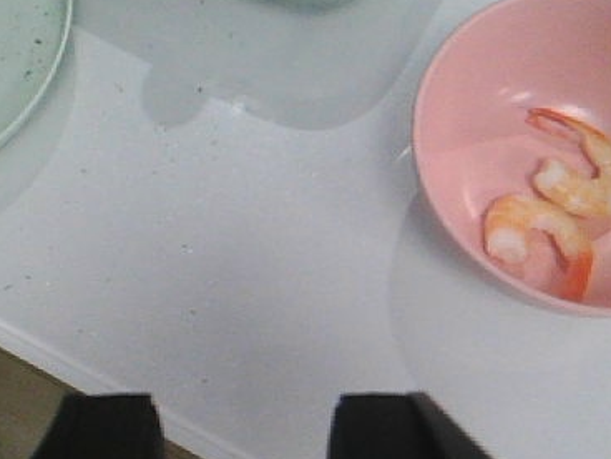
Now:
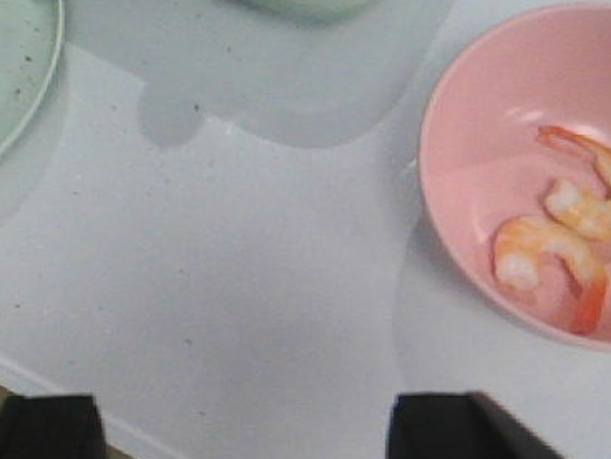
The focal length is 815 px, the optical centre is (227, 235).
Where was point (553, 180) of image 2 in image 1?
[542, 159]
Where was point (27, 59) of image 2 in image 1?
[37, 42]
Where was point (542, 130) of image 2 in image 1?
[531, 112]
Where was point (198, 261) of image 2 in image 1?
[201, 236]
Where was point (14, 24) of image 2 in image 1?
[24, 9]
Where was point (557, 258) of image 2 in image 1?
[544, 233]
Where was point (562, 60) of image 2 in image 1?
[550, 42]
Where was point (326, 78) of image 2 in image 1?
[324, 62]
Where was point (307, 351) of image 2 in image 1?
[306, 321]
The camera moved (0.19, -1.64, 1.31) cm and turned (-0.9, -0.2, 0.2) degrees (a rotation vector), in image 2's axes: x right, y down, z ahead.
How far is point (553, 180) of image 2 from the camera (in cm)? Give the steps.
Match in image 1: (542, 159)
Lens distortion: small
Corrected for the turn = (542, 159) rotated by (0.9, 0.2, -0.2) degrees = (545, 145)
Shift in y = 145 - 180 = -35 px
Pixels from centre = 145 - 235 = -90 px
Depth = (focal length * move down - pixels from centre * move ahead) / shift = (815 * (-1.64) - (-90) * 1.31) / (-35) = (-1336.6 - (-117.9)) / (-35) = -1218.7 / (-35) = 34.8 cm
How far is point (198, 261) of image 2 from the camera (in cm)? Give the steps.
Match in image 1: (201, 236)
Lens distortion: small
Corrected for the turn = (201, 236) rotated by (0.9, 0.2, -0.2) degrees = (204, 223)
Shift in y = 223 - 261 = -38 px
Pixels from centre = 223 - 235 = -12 px
Depth = (focal length * move down - pixels from centre * move ahead) / shift = (815 * (-1.64) - (-12) * 1.31) / (-38) = (-1336.6 - (-15.72)) / (-38) = -1320.88 / (-38) = 34.8 cm
